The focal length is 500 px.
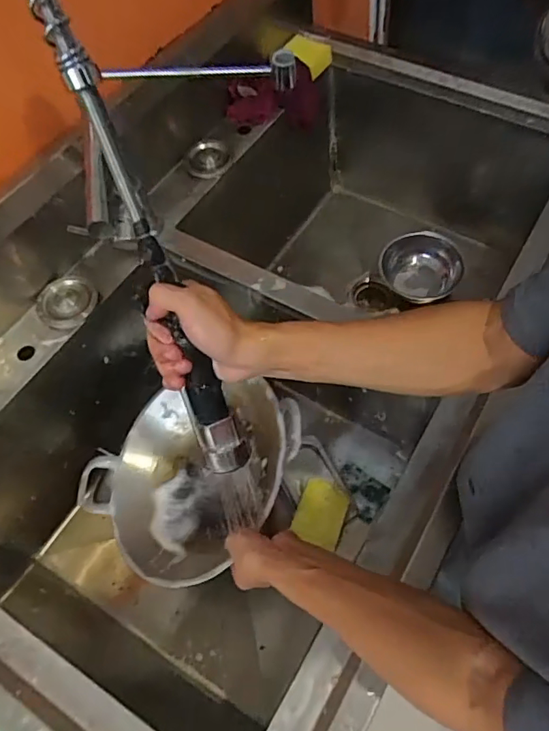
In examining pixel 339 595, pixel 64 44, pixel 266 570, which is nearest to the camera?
pixel 64 44

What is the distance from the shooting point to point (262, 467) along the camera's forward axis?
0.708m

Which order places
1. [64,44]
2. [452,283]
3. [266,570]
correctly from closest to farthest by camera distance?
[64,44], [266,570], [452,283]

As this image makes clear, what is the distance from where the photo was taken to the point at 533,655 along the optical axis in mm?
310

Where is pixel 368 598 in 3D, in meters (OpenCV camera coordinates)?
(0.084, 0.206, 0.428)

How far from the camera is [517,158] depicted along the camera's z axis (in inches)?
38.97

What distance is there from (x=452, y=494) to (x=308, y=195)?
34.81 inches

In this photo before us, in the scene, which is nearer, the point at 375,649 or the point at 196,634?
the point at 375,649

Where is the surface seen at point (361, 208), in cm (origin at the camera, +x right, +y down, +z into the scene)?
(21.4, -37.5, 119.7)

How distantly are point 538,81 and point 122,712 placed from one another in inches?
54.41

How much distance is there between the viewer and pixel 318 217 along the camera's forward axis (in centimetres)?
119.3

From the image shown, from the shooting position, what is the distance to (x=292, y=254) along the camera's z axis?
1.239 metres

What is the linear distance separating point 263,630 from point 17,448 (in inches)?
19.29

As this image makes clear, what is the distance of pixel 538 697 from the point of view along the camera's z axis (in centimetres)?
27.3

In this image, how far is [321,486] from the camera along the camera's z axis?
0.877 meters

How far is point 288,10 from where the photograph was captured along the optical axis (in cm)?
103.6

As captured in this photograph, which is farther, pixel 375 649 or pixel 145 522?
pixel 145 522

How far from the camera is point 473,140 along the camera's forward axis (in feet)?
3.193

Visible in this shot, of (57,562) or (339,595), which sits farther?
(57,562)

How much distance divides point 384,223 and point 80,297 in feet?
2.502

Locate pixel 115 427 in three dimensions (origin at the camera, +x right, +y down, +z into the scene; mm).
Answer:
(-275, 111, 909)

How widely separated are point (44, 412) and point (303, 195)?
2.512ft

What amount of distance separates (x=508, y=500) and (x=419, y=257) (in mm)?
817
